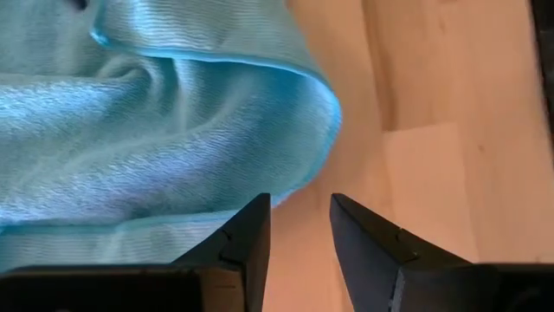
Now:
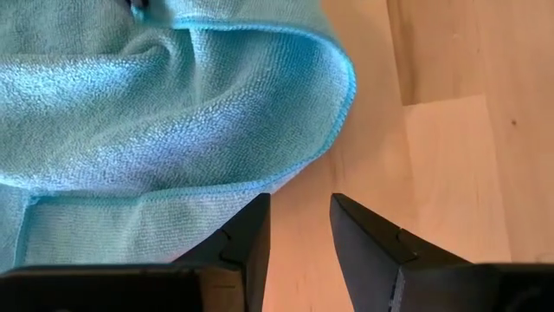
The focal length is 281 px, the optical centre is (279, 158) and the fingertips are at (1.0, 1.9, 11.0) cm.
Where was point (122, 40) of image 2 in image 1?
[100, 60]
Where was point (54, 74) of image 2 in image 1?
[24, 96]
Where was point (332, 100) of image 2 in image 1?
[318, 129]
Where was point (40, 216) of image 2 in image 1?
[2, 247]
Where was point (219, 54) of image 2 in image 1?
[204, 81]
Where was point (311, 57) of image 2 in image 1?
[295, 85]
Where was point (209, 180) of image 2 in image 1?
[194, 207]
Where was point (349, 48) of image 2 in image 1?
[333, 80]
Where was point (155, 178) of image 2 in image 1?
[136, 206]
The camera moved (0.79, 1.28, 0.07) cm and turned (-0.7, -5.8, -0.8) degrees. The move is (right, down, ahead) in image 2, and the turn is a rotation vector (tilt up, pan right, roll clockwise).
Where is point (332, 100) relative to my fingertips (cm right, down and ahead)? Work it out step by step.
Same point in image 1: (318, 129)
Lens distortion: small
Without the rotation = (318, 129) rotated by (0.7, 5.8, 0.8) degrees = (348, 126)
Disparity in y = 126 - 100 = 26 px
Pixels from centre = 126 - 158 = -32 px
Depth = (focal length * move down - pixels from centre * move ahead) / disparity = (281 * 1.28 - (-32) * 0.07) / 26 = (359.68 - (-2.24)) / 26 = 361.92 / 26 = 13.9 cm
Right of the camera = (x - centre x) * depth / focal length = (332 - 279) * 13.9 / 281 = 2.6 cm
Down from the camera = (y - centre y) * depth / focal length = (100 - 158) * 13.9 / 281 = -2.9 cm
From the fingertips = (right, down, depth) - fingertips = (2.6, -2.9, 13.9) - (1.0, 1.9, 11.0) = (1.6, -4.8, 2.9) cm
Between the fingers? no
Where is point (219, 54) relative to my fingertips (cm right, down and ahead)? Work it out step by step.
Same point in image 1: (204, 81)
Lens distortion: small
Without the rotation = (204, 81) rotated by (0.7, 5.8, 0.8) degrees = (235, 78)
Disparity in y = 78 - 54 = 24 px
Pixels from centre = 78 - 158 = -80 px
Depth = (focal length * move down - pixels from centre * move ahead) / disparity = (281 * 1.28 - (-80) * 0.07) / 24 = (359.68 - (-5.6)) / 24 = 365.28 / 24 = 15.2 cm
Right of the camera = (x - centre x) * depth / focal length = (219 - 279) * 15.2 / 281 = -3.2 cm
Down from the camera = (y - centre y) * depth / focal length = (54 - 158) * 15.2 / 281 = -5.6 cm
From the fingertips = (right, down, depth) - fingertips = (-3.2, -5.6, 15.2) - (1.0, 1.9, 11.0) = (-4.2, -7.5, 4.2) cm
Between the fingers? no
